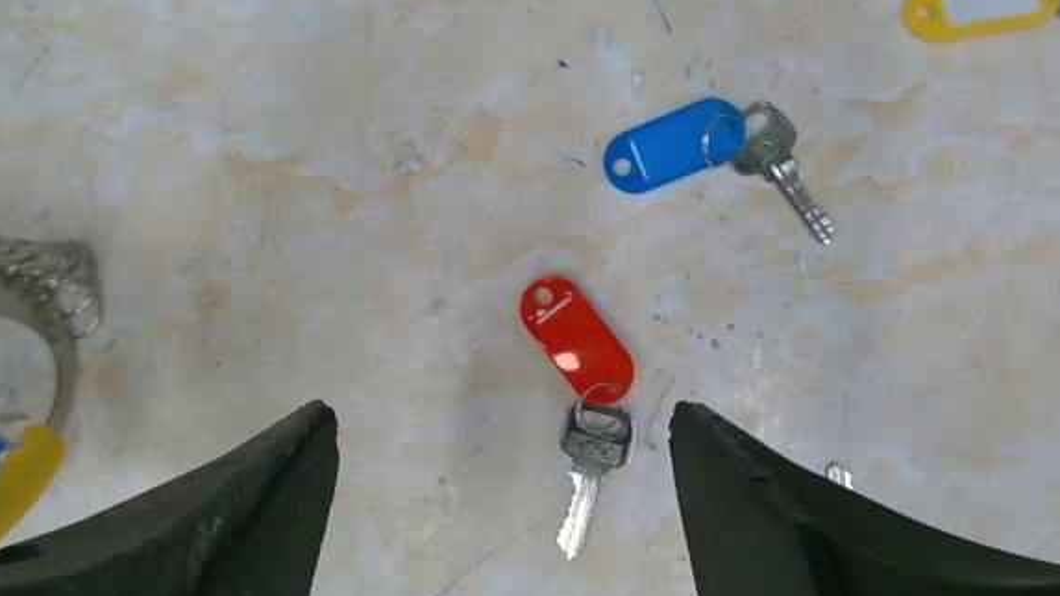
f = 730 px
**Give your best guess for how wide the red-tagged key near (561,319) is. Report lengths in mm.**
Roughly 22 mm.

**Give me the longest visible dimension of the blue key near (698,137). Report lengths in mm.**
Roughly 48 mm.

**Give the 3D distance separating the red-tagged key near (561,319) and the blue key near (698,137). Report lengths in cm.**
Roughly 7.6 cm.

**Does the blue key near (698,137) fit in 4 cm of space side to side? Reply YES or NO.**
YES.

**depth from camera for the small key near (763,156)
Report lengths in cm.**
Roughly 24.4 cm.

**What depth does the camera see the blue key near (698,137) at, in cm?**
Roughly 24.1 cm.

